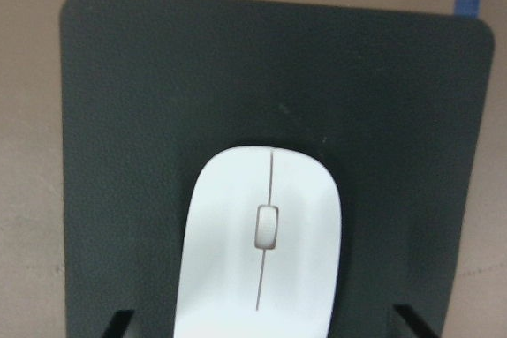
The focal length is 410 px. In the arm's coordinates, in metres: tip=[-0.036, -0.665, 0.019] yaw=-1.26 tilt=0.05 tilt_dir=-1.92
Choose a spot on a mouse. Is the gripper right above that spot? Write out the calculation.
Mouse: pixel (260, 260)
Where the gripper would land: (260, 319)
Gap right in the picture ≈ -0.001 m
Gap up in the picture ≈ 0.027 m
Picture right, in the arm's axes = (cos(yaw), sin(yaw)) = (cos(-1.26), sin(-1.26)) = (0.306, -0.952)
Picture up, in the arm's axes = (-sin(yaw), cos(yaw)) = (0.952, 0.306)
Move = gap right × picture right + gap up × picture up = -0.001 × (0.306, -0.952) + 0.027 × (0.952, 0.306) = (0.025, 0.009) m
Target = tip + move = (-0.036, -0.665) + (0.025, 0.009) = (-0.011, -0.656) m
Distance to move = √(0.025² + 0.009²) = 0.027 m
Lined up (within 0.02 m)? 0.027 ≥ 0.02, so no
